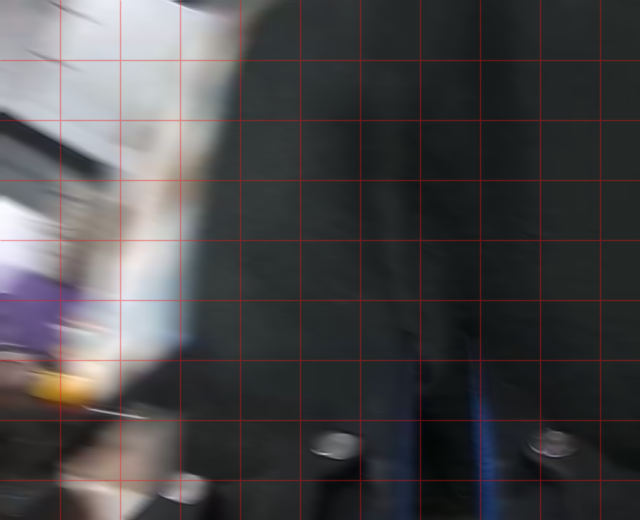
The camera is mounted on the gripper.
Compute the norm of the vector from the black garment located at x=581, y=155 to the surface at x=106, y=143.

373 cm

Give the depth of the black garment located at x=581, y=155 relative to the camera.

14 cm

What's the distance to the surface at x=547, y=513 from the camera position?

6 cm

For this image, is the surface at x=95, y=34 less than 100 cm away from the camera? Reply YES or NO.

NO

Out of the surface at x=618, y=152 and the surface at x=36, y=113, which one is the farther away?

the surface at x=36, y=113

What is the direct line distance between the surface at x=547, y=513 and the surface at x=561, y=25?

18 cm

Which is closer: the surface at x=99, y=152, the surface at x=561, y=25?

the surface at x=561, y=25

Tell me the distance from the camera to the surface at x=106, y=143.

336 cm

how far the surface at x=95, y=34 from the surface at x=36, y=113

96 cm

